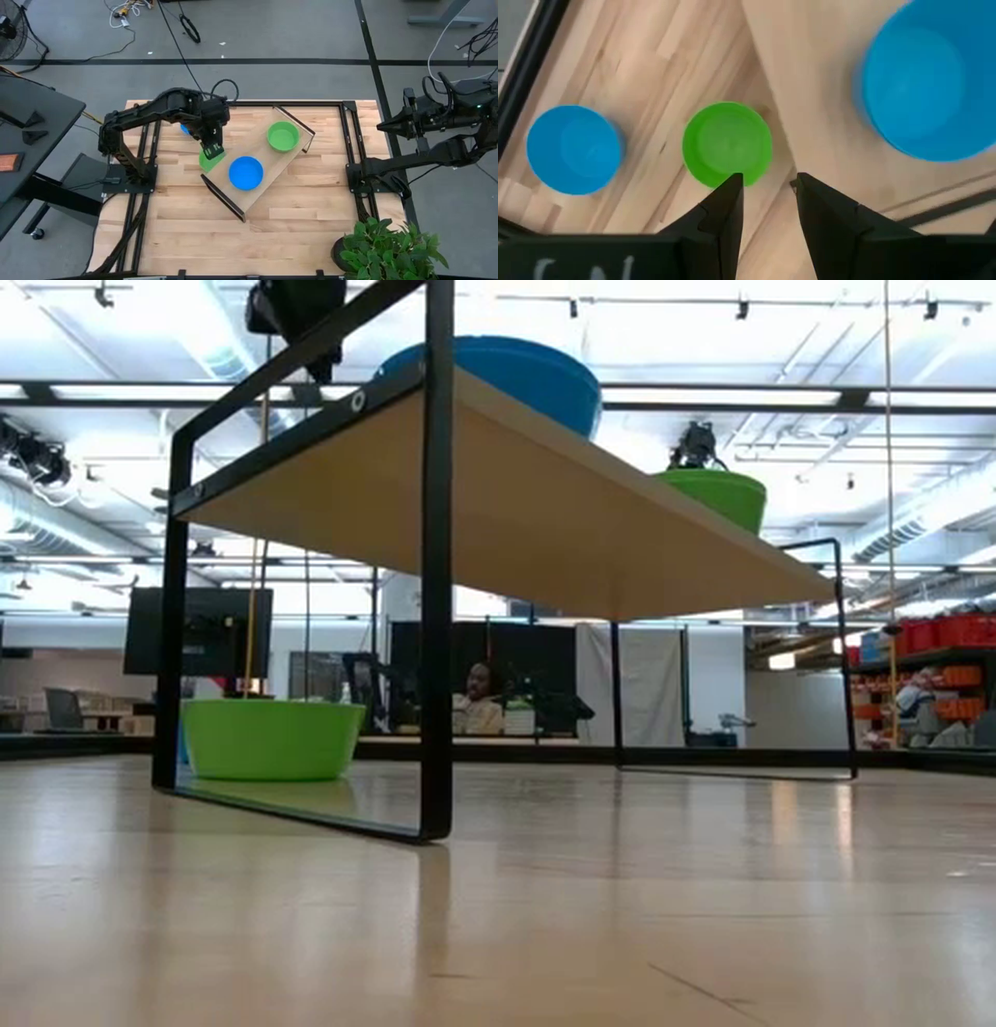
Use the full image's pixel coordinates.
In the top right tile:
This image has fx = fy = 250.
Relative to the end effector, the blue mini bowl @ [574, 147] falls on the left.
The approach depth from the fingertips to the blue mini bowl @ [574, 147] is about 8.5 inches.
